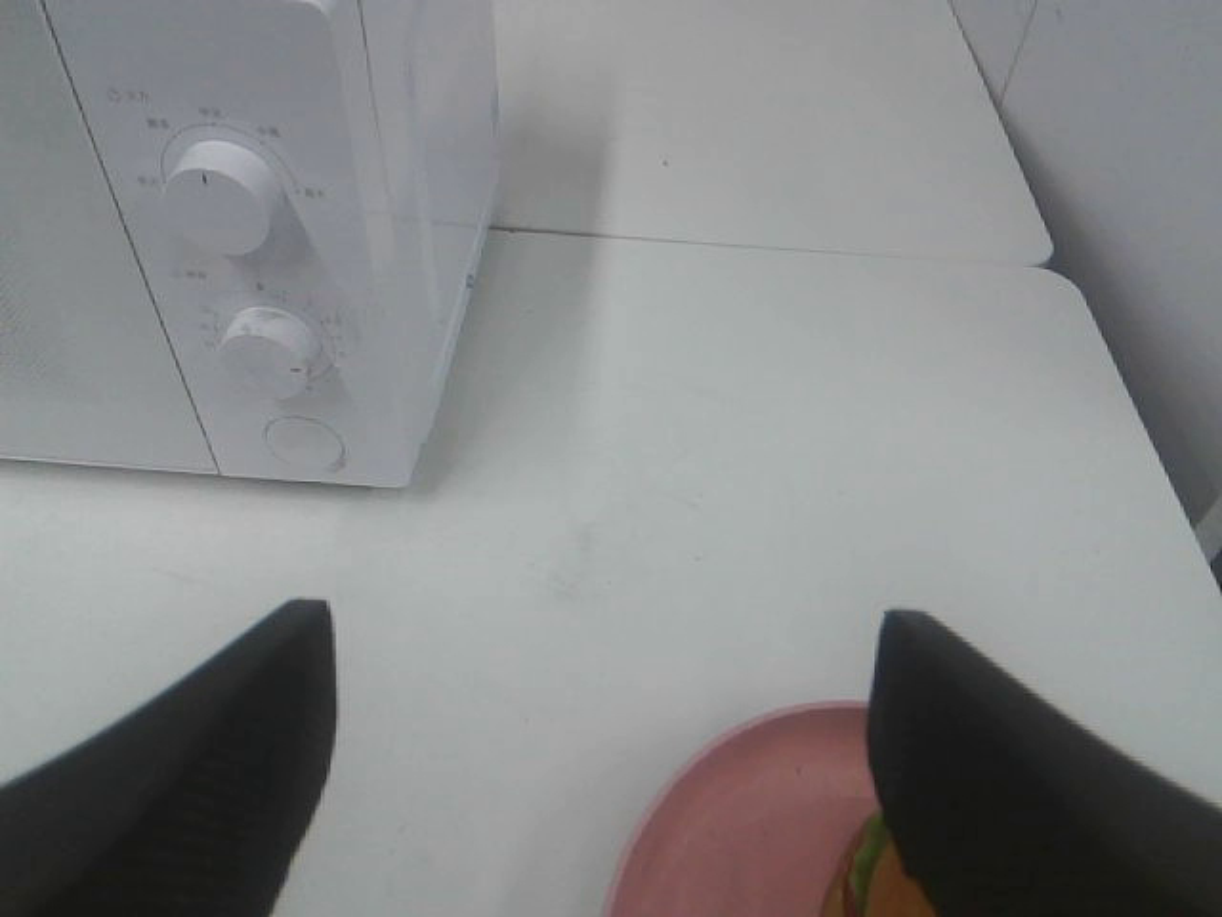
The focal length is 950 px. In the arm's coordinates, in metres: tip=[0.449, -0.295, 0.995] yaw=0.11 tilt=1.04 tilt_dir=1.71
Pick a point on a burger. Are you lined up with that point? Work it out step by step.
Burger: at (863, 875)
Spot straight below the gripper: below the image
Gap right in the image ~ 0.076 m
Gap up in the image ~ 0.028 m
Image right, in the arm's axes = (cos(yaw), sin(yaw)) = (cos(0.11), sin(0.11)) = (0.994, 0.110)
Image up, in the arm's axes = (-sin(yaw), cos(yaw)) = (-0.110, 0.994)
Move = gap right * image right + gap up * image up = 0.076 * (0.994, 0.110) + 0.028 * (-0.110, 0.994) = (0.072, 0.036) m
New position = tip + move = (0.449, -0.295) + (0.072, 0.036) = (0.521, -0.259) m
Distance to move = sqrt(0.072**2 + 0.036**2) = 0.080 m
Lined up (within 0.02 m)? 0.080 >= 0.02, so no
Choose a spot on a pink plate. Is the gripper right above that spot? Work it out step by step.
Pink plate: at (734, 824)
Spot straight below the gripper: below the image
Gap right in the image ~ 0.039 m
Gap up in the image ~ 0.056 m
Image right, in the arm's axes = (cos(yaw), sin(yaw)) = (cos(0.11), sin(0.11)) = (0.994, 0.110)
Image up, in the arm's axes = (-sin(yaw), cos(yaw)) = (-0.110, 0.994)
Move = gap right * image right + gap up * image up = 0.039 * (0.994, 0.110) + 0.056 * (-0.110, 0.994) = (0.033, 0.060) m
New position = tip + move = (0.449, -0.295) + (0.033, 0.060) = (0.482, -0.235) m
Distance to move = sqrt(0.033**2 + 0.060**2) = 0.068 m
Lined up (within 0.02 m)? 0.068 >= 0.02, so no
